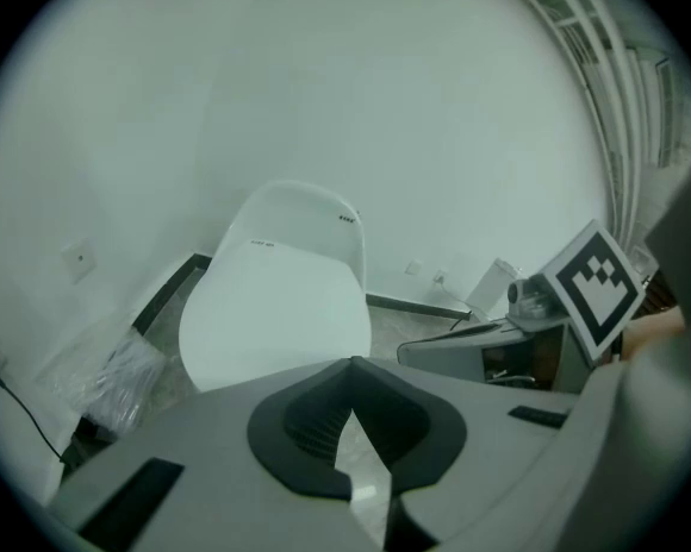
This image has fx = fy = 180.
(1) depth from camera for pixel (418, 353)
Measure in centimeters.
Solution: about 15.1 centimeters
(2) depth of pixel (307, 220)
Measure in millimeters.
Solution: about 488 millimeters
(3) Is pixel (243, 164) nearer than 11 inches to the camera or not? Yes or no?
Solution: no
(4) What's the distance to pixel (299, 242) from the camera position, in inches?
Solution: about 19.4 inches
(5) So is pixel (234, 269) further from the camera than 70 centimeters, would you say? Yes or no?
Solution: no
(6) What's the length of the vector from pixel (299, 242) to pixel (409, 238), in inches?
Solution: about 24.3 inches
